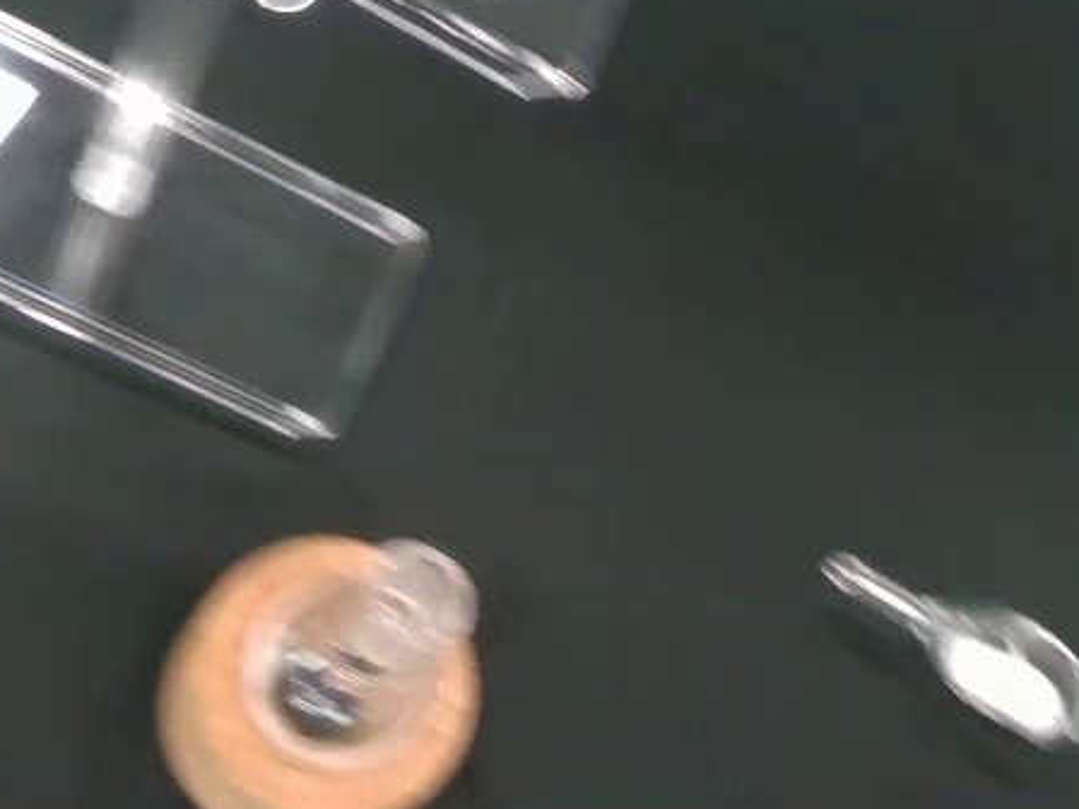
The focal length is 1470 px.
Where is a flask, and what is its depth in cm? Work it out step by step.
Pixel: (350, 663)
Edge pixels: (306, 607), (435, 682)
Apparent span = √((435 − 306)² + (682 − 607)²) = 149 px
Physical span ≈ 4.2 cm
Distance from the camera = focal length × physical span / apparent span = 1470 × 4.2 / 149 = 41.4 cm
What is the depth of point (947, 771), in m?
0.503
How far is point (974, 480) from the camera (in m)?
0.584
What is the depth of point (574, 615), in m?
0.474
